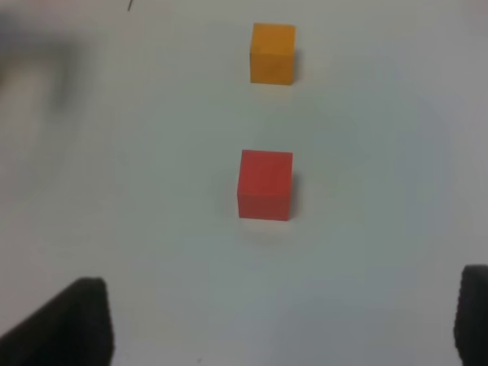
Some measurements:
| gripper tip distance to the orange block located at (272, 48) (mm) | 362 |
| range to the red cube located at (265, 174) (mm) | 372 |
